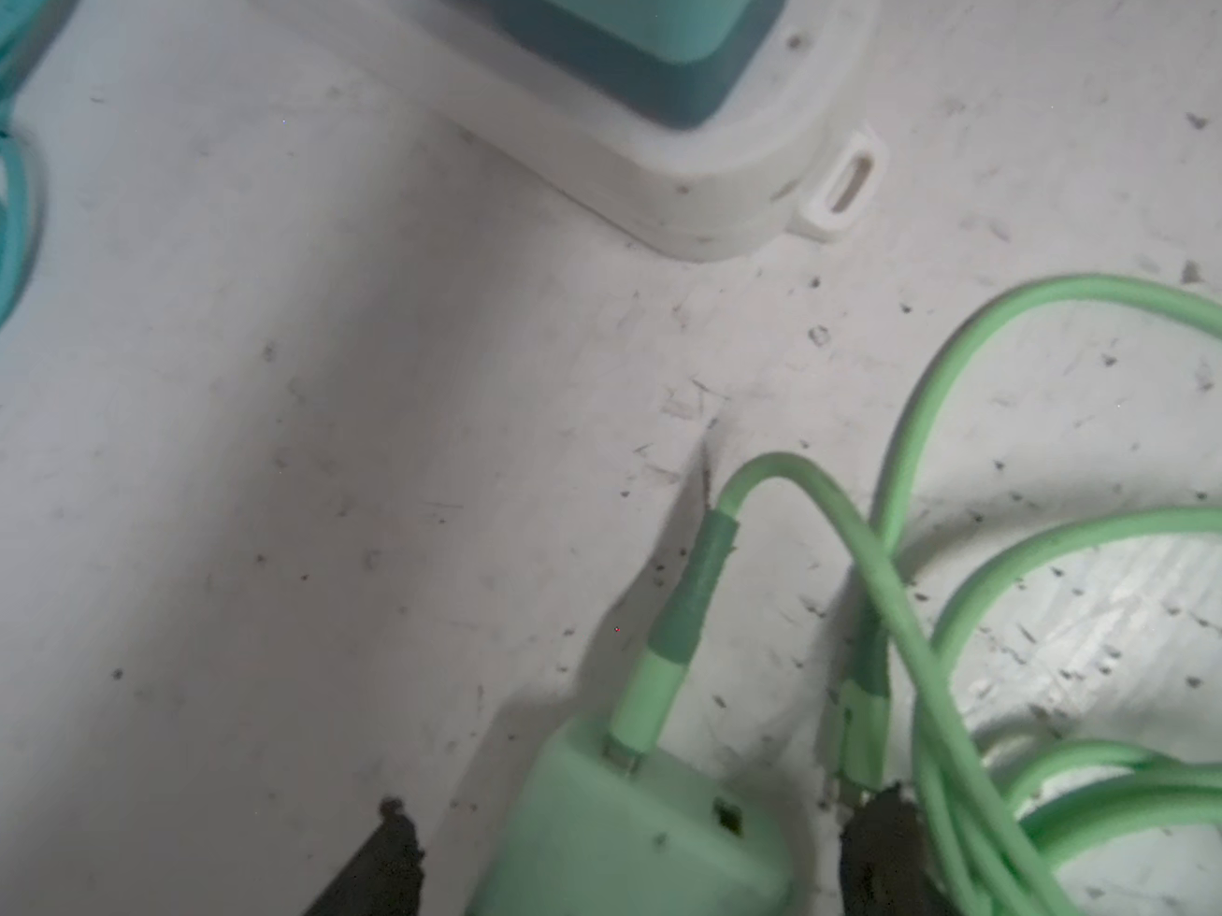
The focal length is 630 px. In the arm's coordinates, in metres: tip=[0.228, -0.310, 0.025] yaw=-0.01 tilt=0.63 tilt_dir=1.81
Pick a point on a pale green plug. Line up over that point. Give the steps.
Pale green plug: pixel (624, 904)
Going straight down, the gripper lands at: (618, 846)
Gap right in the picture ≈ 0.002 m
Gap up in the picture ≈ -0.004 m
Picture right, in the arm's axes = (cos(yaw), sin(yaw)) = (cos(-0.01), sin(-0.01)) = (1.000, -0.010)
Picture up, in the arm's axes = (-sin(yaw), cos(yaw)) = (0.010, 1.000)
Move = gap right · picture right + gap up · picture up = 0.002 · (1.000, -0.010) + (-0.004) · (0.010, 1.000) = (0.002, -0.004) m
Target = tip + move = (0.228, -0.310) + (0.002, -0.004) = (0.230, -0.314) m
Distance to move = √(0.002² + (-0.004)²) = 0.004 m
Lined up to begin with (within 0.02 m)? 0.004 < 0.02, so yes
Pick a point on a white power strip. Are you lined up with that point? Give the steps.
White power strip: pixel (700, 178)
Going straight down, the gripper lands at: (618, 846)
Gap right in the picture ≈ 0.015 m
Gap up in the picture ≈ 0.092 m
Picture right, in the arm's axes = (cos(yaw), sin(yaw)) = (cos(-0.01), sin(-0.01)) = (1.000, -0.010)
Picture up, in the arm's axes = (-sin(yaw), cos(yaw)) = (0.010, 1.000)
Move = gap right · picture right + gap up · picture up = 0.015 · (1.000, -0.010) + 0.092 · (0.010, 1.000) = (0.016, 0.092) m
Target = tip + move = (0.228, -0.310) + (0.016, 0.092) = (0.244, -0.218) m
Distance to move = √(0.016² + 0.092²) = 0.093 m
Lined up (within 0.02 m)? 0.093 ≥ 0.02, so no
